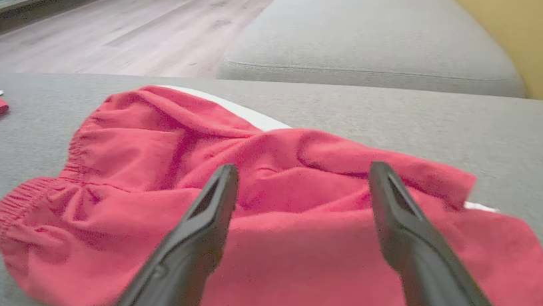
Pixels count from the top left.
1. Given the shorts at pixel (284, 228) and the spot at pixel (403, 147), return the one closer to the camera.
The shorts at pixel (284, 228) is the nearer one.
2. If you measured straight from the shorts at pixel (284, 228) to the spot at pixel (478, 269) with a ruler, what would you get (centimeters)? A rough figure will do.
Around 10 centimeters.
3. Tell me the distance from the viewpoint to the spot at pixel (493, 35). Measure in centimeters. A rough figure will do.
The spot at pixel (493, 35) sits about 69 centimeters away.
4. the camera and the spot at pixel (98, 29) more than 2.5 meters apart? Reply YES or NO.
NO
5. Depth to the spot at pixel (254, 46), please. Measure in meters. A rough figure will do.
About 0.61 meters from the camera.
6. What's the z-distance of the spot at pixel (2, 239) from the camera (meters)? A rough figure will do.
Roughly 0.18 meters.
